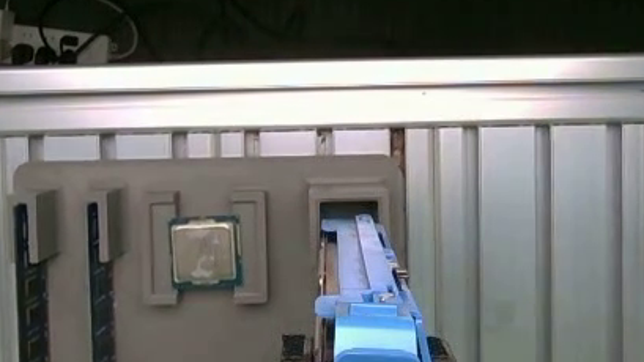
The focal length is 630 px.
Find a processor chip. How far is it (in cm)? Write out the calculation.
Position in the image: (205, 252)
Opposite edges: (204, 218), (206, 287)
Size in the image = √((206 − 204)² + (287 − 218)²) = 69 px
Actual size ≈ 3.6 cm
Distance from the camera = focal length × actual size / size in the image = 630 × 3.6 / 69 = 32.9 cm
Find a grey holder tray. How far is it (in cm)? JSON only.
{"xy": [287, 186], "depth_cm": 33.1}
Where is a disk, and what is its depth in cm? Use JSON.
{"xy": [369, 323], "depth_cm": 13.5}
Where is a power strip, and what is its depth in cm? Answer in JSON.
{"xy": [43, 40], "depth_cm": 115.3}
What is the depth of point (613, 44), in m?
1.177
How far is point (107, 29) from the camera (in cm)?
116.0
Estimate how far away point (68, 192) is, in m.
0.328
